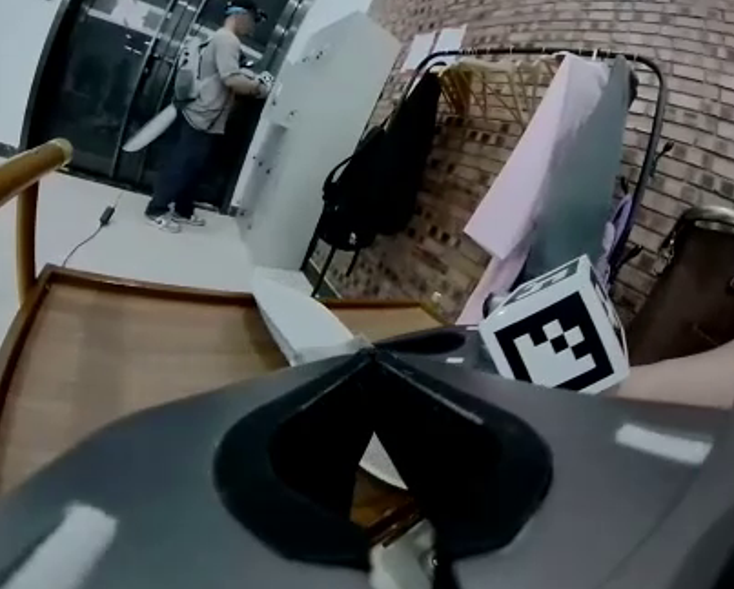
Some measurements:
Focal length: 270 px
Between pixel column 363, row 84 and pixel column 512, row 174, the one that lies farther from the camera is pixel column 363, row 84.
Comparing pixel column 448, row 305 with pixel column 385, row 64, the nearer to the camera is pixel column 448, row 305.
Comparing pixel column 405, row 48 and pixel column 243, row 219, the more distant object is pixel column 243, row 219.
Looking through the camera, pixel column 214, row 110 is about 1.33 meters away.
